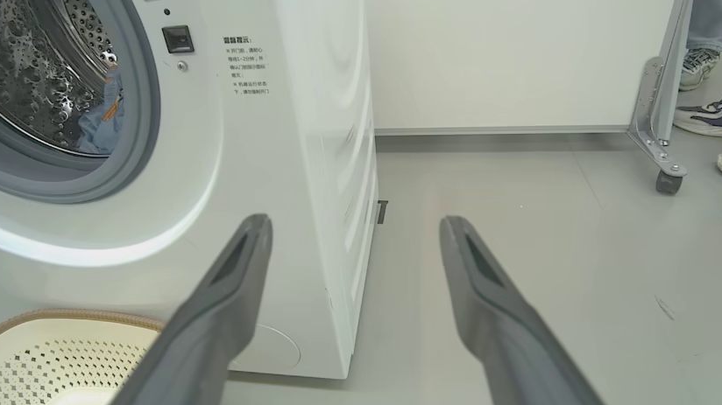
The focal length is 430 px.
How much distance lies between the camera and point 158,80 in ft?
1.08

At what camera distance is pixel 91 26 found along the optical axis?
61.8cm

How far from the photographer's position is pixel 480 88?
0.90 metres

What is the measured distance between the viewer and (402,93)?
91.9cm

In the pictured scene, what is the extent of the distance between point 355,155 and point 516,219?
408 mm

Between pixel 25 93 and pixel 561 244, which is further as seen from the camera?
pixel 561 244

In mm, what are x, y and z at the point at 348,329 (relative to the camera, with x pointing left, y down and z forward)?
(15, 149, 514)

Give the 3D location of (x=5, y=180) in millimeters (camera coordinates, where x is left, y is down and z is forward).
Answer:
(359, -22, 413)

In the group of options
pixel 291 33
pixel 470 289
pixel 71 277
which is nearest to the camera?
pixel 470 289

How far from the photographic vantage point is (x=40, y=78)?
1.938ft

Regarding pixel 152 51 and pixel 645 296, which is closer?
pixel 152 51

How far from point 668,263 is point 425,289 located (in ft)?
1.25

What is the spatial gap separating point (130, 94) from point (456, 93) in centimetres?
70.5

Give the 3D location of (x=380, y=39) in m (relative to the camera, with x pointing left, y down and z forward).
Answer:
(-0.039, -0.323, 0.852)

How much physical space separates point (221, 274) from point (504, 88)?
0.91 meters

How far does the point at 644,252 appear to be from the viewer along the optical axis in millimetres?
713

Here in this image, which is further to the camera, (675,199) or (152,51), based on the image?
(675,199)

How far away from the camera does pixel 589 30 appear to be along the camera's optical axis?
808 millimetres

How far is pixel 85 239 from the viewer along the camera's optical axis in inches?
17.76

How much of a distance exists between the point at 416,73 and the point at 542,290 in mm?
484

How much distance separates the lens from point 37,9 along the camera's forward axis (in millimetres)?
590

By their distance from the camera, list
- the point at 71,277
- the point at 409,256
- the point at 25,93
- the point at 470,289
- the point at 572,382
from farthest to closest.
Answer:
1. the point at 409,256
2. the point at 25,93
3. the point at 71,277
4. the point at 470,289
5. the point at 572,382

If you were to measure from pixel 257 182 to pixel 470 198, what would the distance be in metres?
0.59
